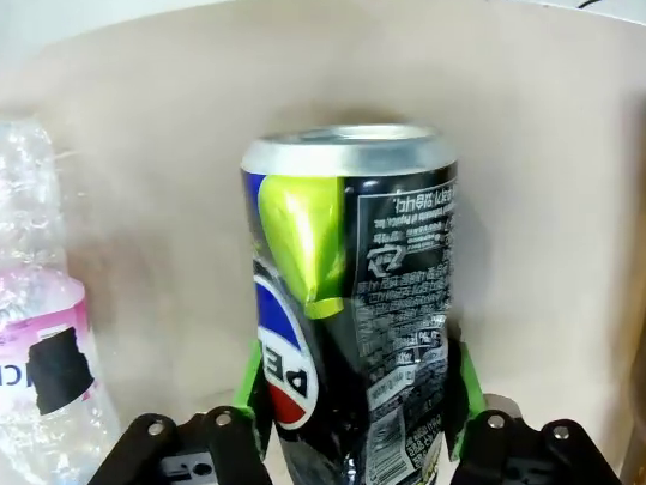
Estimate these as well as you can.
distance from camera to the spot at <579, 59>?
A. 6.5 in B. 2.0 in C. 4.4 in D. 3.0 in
C.

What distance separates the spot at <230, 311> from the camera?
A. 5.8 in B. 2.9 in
A.

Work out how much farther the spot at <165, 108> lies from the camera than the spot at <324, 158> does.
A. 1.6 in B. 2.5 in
A.

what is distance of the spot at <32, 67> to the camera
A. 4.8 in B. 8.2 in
A.

